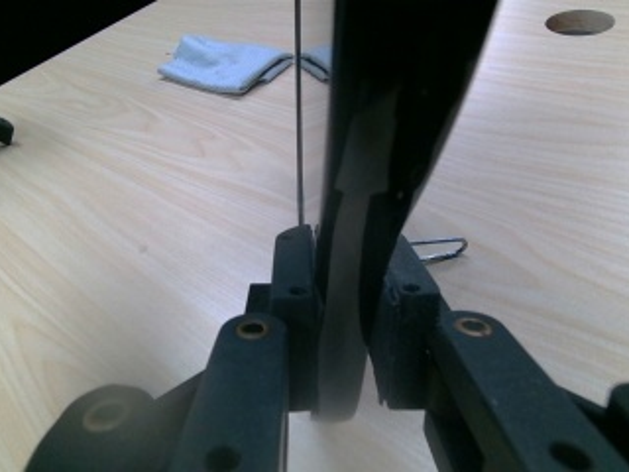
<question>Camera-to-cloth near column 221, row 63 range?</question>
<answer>The scene depth at the cloth near column 221, row 63 is 40.6 cm.</answer>
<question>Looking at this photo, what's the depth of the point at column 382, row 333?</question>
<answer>The point at column 382, row 333 is at a depth of 8.2 cm.</answer>
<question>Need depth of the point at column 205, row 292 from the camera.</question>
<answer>The point at column 205, row 292 appears at a camera distance of 23.4 cm.</answer>
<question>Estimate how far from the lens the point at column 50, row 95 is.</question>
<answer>Looking through the camera, the point at column 50, row 95 is about 45.3 cm away.</answer>
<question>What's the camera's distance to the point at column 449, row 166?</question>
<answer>Relative to the camera, the point at column 449, row 166 sits at a depth of 27.0 cm.</answer>
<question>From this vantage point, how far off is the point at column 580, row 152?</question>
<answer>The point at column 580, row 152 lies at roughly 25.8 cm from the camera.</answer>
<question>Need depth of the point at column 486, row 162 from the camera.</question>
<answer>The range from the camera to the point at column 486, row 162 is 26.6 cm.</answer>
